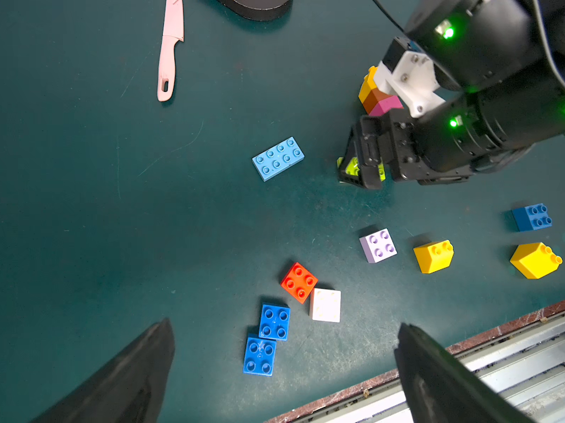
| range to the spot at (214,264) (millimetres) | 282 |
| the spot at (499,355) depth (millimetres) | 298 |
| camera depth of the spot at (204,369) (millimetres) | 260 |
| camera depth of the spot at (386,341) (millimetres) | 285 |
